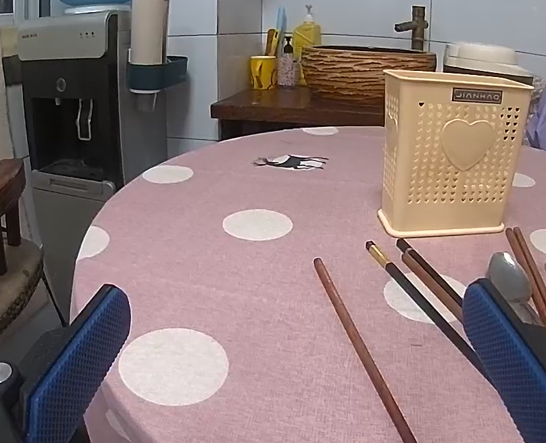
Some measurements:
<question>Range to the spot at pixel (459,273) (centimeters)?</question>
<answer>approx. 33.2 cm</answer>
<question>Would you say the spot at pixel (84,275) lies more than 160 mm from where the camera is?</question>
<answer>yes</answer>
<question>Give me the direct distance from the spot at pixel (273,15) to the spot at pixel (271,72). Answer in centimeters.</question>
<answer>approx. 25.5 cm</answer>
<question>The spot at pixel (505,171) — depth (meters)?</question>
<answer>approx. 0.365 m</answer>
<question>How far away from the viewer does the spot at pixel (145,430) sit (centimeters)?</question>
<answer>approx. 19.8 cm</answer>
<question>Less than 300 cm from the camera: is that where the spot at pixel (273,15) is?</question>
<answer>yes</answer>
